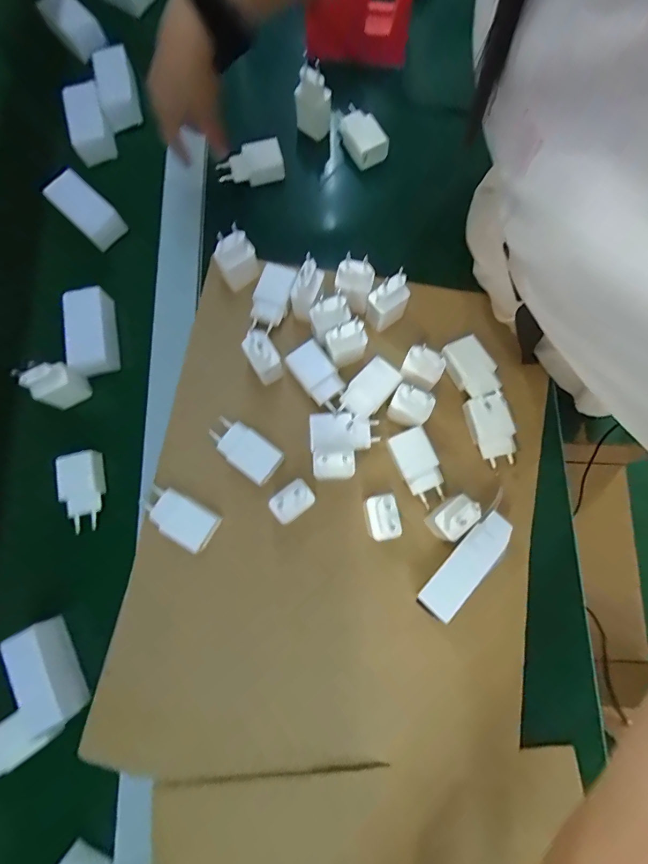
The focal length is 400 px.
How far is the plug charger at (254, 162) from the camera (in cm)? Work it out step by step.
Opposite edges: (216, 171), (282, 155)
Actual size: about 8.4 cm
Size in the image = sqrt((282 - 216)^2 + (171 - 155)^2) = 68 px
Distance from the camera = focal length * actual size / size in the image = 400 * 8.4 / 68 = 49.4 cm
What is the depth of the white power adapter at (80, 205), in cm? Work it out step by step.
Opposite edges: (55, 178), (119, 240)
Actual size: about 11.0 cm
Size in the image = sqrt((119 - 55)^2 + (240 - 178)^2) = 89 px
Distance from the camera = focal length * actual size / size in the image = 400 * 11.0 / 89 = 49.4 cm
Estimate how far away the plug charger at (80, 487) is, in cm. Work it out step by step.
Opposite edges: (83, 450), (92, 530)
Actual size: about 8.6 cm
Size in the image = sqrt((92 - 83)^2 + (530 - 450)^2) = 81 px
Distance from the camera = focal length * actual size / size in the image = 400 * 8.6 / 81 = 42.5 cm
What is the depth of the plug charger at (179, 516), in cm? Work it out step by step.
Opposite edges: (148, 500), (211, 538)
Actual size: about 7.2 cm
Size in the image = sqrt((211 - 148)^2 + (538 - 500)^2) = 74 px
Distance from the camera = focal length * actual size / size in the image = 400 * 7.2 / 74 = 38.9 cm
